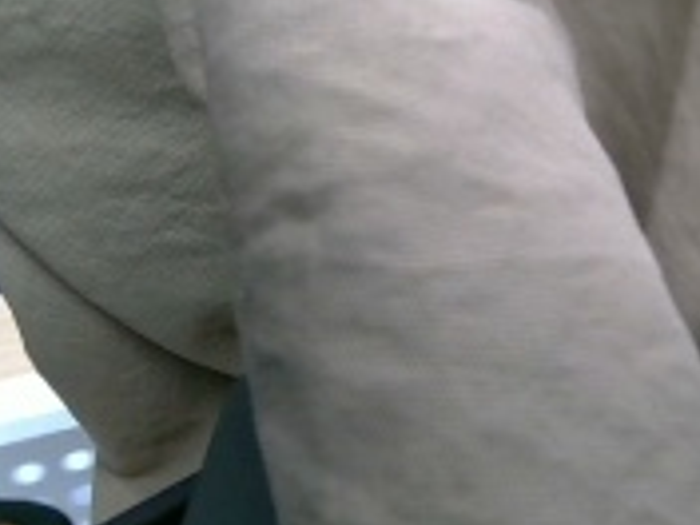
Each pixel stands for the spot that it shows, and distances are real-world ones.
Between the spot at pixel (586, 359) and the spot at pixel (125, 81), the distance is 0.071 metres.
Between the spot at pixel (97, 180) and the spot at pixel (678, 149), the distance is 0.066 metres.
Between the spot at pixel (37, 443) and the spot at pixel (129, 173), the distance is 0.206 metres.
Between the spot at pixel (678, 149) and the spot at pixel (37, 443), the one closer to the camera is the spot at pixel (678, 149).
The depth of the spot at pixel (503, 129) is 0.059 metres.
Seen from the camera, the spot at pixel (586, 359) lies at a depth of 0.054 metres.
The depth of the spot at pixel (97, 180) is 0.106 metres.
